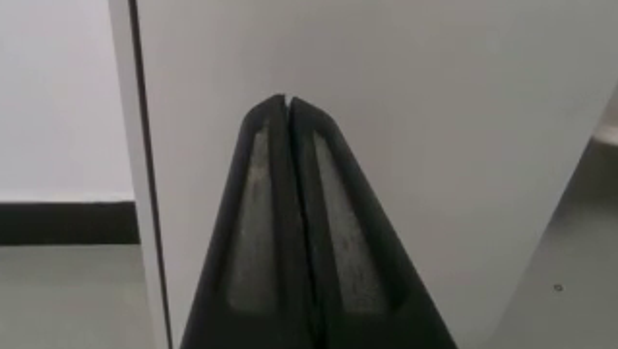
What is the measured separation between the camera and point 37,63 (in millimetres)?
594

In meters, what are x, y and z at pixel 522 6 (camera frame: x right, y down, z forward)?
(0.096, -0.077, 0.298)

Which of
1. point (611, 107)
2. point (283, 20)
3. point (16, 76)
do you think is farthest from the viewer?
point (16, 76)

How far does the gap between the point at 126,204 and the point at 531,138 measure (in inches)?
19.85

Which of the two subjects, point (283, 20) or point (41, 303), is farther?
point (41, 303)

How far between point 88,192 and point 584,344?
1.730ft

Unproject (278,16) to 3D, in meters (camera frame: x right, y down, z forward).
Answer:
(-0.015, -0.071, 0.284)

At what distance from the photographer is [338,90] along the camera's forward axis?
31.7 centimetres

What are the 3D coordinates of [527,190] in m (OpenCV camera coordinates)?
(0.125, 0.009, 0.384)

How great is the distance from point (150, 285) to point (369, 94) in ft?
0.622

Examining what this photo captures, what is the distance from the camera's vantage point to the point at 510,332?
0.588 m

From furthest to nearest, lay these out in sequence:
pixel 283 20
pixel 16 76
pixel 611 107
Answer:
pixel 16 76, pixel 611 107, pixel 283 20

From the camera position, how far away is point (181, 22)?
0.913ft

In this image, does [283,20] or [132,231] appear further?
[132,231]

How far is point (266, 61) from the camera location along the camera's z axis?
300 millimetres

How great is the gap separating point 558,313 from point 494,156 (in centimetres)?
30.8

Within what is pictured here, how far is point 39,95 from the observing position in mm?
621

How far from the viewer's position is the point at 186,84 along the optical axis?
11.88 inches

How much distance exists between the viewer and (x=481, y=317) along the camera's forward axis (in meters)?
0.468

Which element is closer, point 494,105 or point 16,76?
point 494,105

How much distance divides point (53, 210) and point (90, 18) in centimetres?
26.2

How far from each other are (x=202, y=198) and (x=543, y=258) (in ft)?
1.351

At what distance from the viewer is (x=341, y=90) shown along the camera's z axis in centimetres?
31.7
